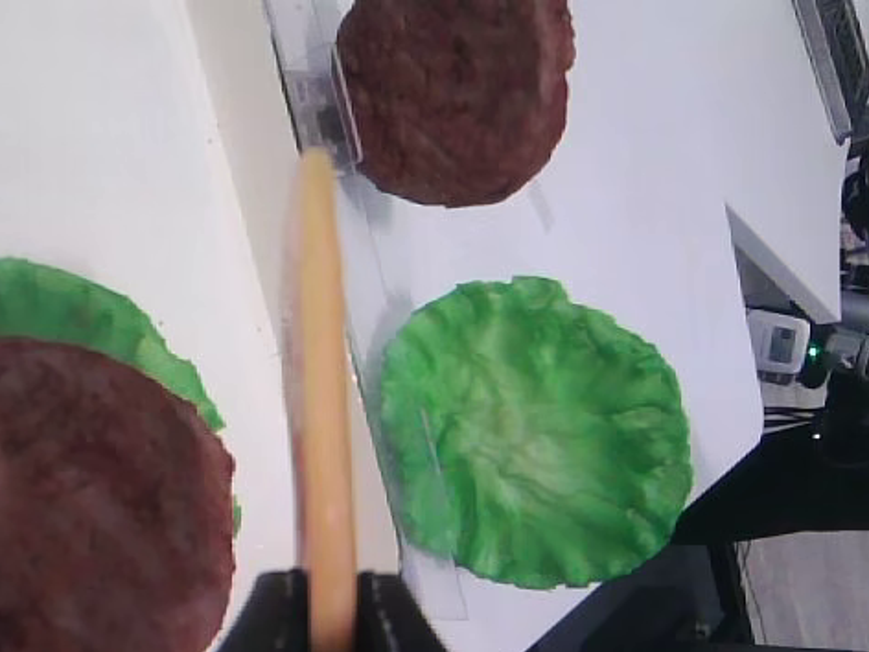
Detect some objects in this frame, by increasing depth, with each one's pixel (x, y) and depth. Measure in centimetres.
brown meat patty: [455, 102]; 30.0 cm
green lettuce leaf: [534, 441]; 32.4 cm

